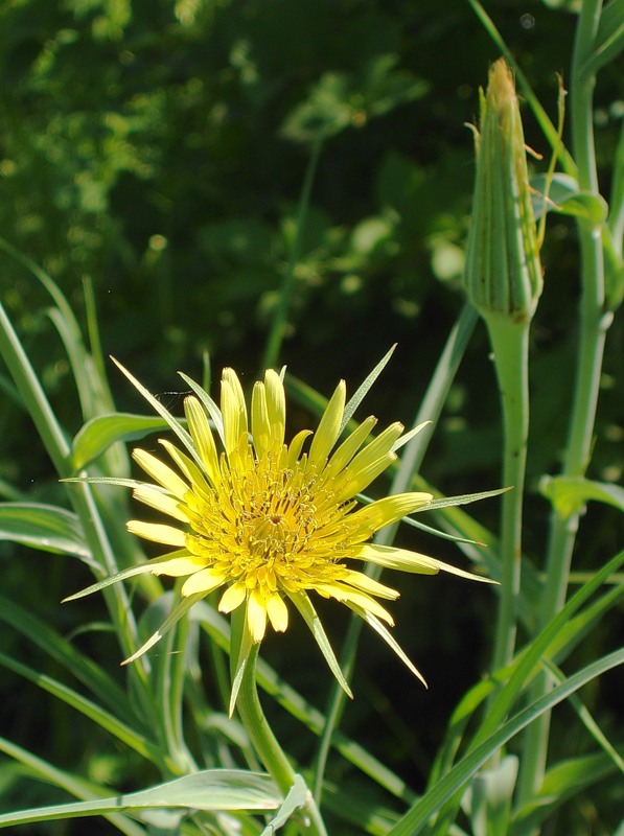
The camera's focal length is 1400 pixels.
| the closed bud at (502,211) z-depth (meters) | 0.228 |
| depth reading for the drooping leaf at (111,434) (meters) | 0.229 |
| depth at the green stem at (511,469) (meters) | 0.249 |
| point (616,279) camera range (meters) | 0.262 |
